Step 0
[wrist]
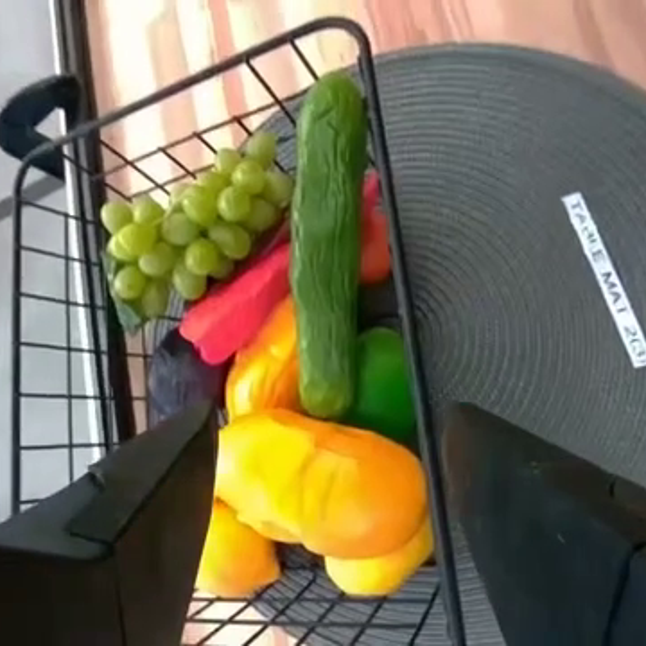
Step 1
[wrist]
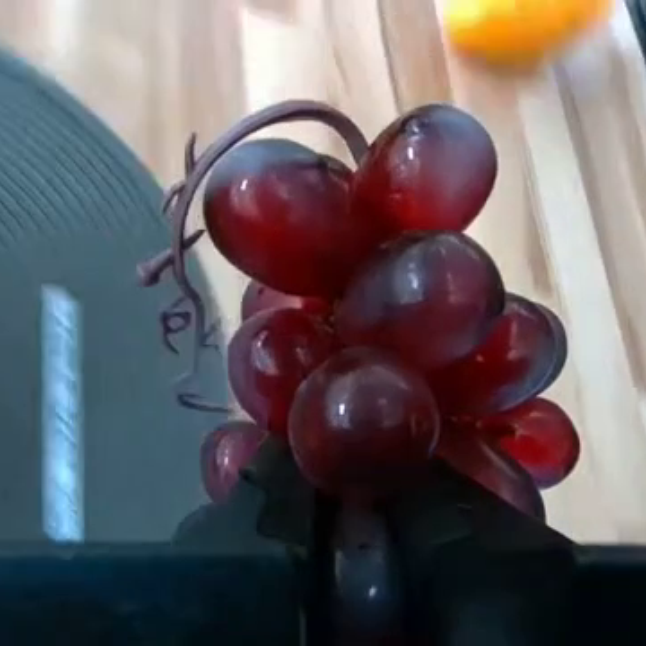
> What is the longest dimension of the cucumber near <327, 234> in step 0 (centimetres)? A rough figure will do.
16 cm
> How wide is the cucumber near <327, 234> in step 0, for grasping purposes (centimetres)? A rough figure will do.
3 cm
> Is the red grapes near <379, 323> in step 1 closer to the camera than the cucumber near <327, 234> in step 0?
yep
